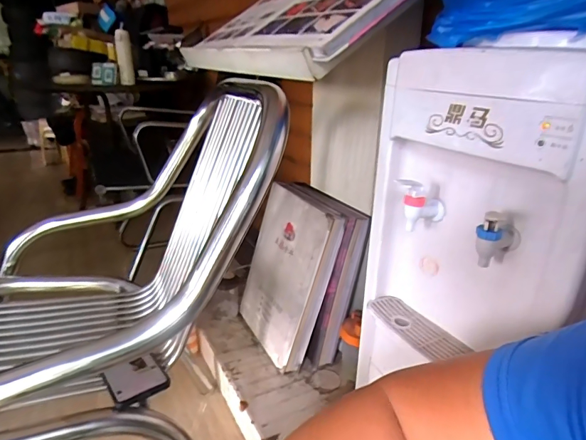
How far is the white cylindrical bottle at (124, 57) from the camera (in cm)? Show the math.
Edges: (120, 28), (128, 85)
True size ≈ 23.7 cm
Size in pixels = √((128 - 120)² + (85 - 28)²) = 58 px
Focal length ≈ 410 px
Depth = focal length · true size / size in pixels = 410 · 23.7 / 58 = 167.5 cm
